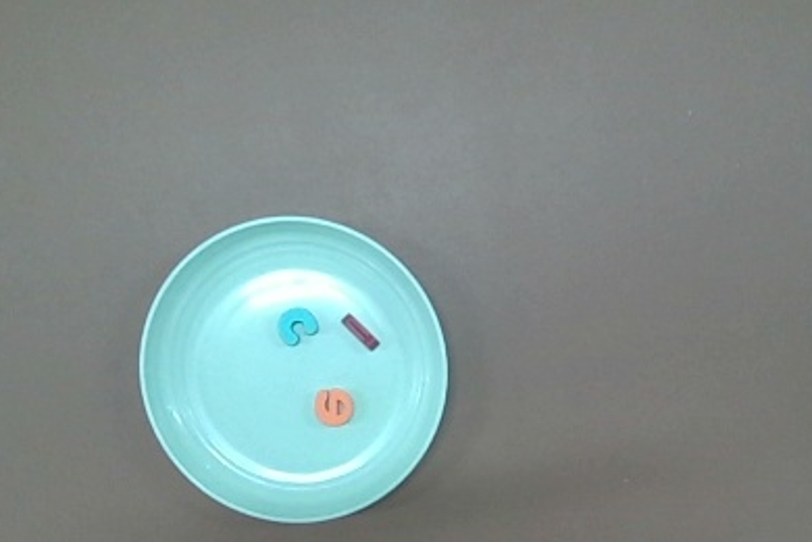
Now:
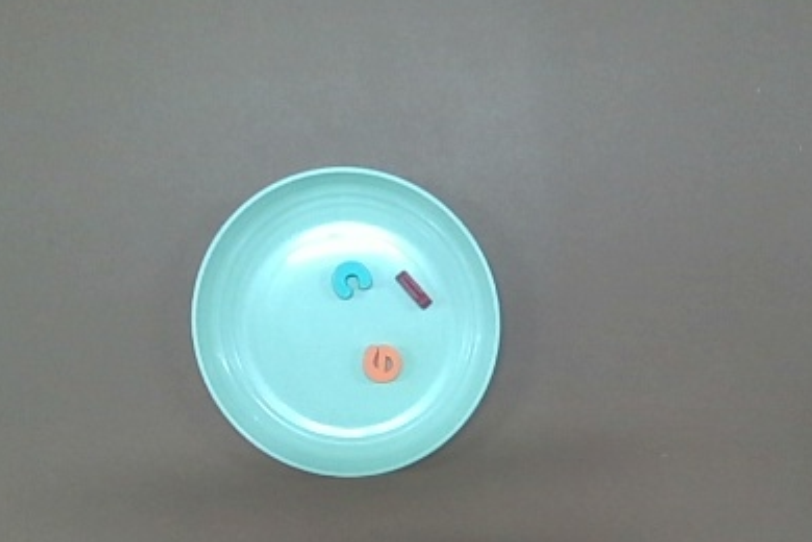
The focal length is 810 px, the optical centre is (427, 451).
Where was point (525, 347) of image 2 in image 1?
[477, 381]
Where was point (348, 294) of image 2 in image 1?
[295, 341]
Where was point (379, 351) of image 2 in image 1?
[330, 395]
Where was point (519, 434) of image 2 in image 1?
[477, 469]
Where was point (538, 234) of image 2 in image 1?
[481, 268]
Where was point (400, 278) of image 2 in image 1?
[346, 321]
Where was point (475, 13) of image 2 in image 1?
[402, 57]
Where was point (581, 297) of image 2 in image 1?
[529, 327]
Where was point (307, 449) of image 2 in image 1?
[264, 497]
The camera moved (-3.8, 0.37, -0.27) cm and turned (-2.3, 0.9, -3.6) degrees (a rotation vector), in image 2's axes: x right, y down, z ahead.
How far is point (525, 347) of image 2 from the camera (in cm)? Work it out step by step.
In image 1: (477, 381)
Lens distortion: small
With the camera's turn undone = (477, 381) rotated by (2.3, -0.9, 3.6) degrees = (470, 351)
Shift in x = 470 - 525 = -55 px
Pixels from centre = 470 - 427 = 43 px
Depth = (focal length * move right - pixels from centre * move ahead) / shift = (810 * (-3.8) - 43 * (-0.27)) / (-55) = (-3078 - (-11.61)) / (-55) = -3066.39 / (-55) = 55.8 cm
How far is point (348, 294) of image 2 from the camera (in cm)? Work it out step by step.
In image 1: (295, 341)
Lens distortion: small
With the camera's turn undone = (295, 341) rotated by (2.3, -0.9, 3.6) degrees = (289, 299)
Shift in x = 289 - 348 = -59 px
Pixels from centre = 289 - 427 = -138 px
Depth = (focal length * move right - pixels from centre * move ahead) / shift = (810 * (-3.8) - (-138) * (-0.27)) / (-59) = (-3078 - 37.26) / (-59) = -3115.26 / (-59) = 52.8 cm
